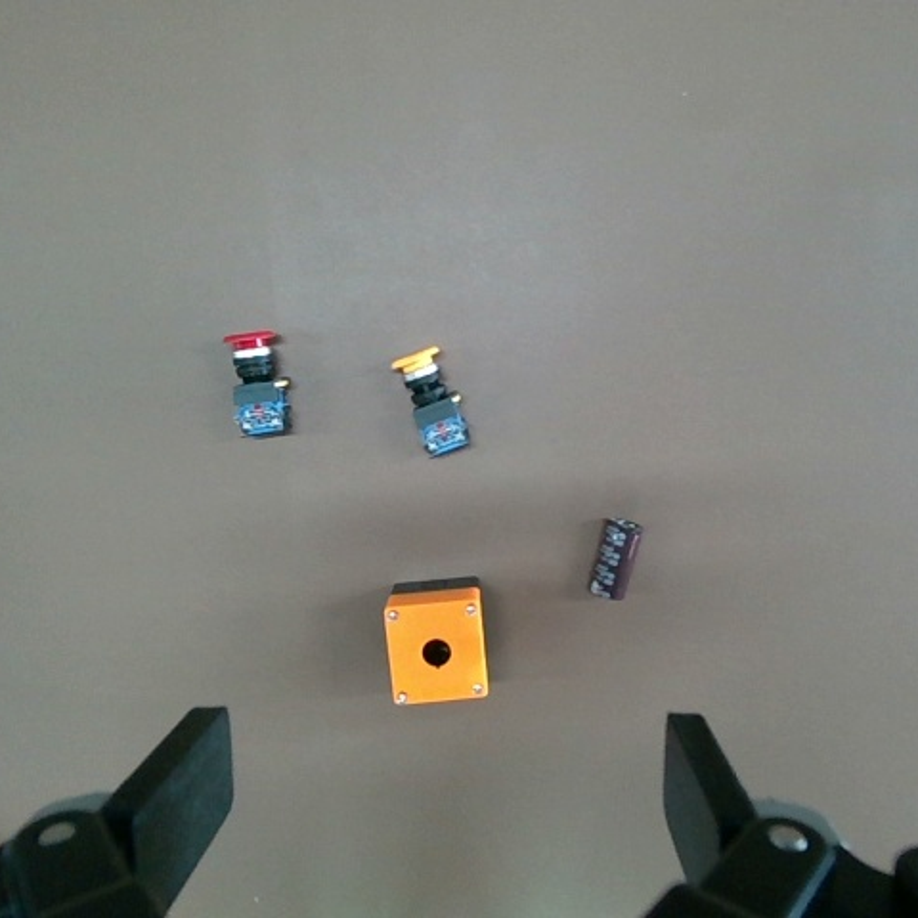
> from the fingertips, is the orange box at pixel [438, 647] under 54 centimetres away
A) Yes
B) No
A
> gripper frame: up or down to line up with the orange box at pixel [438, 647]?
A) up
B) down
B
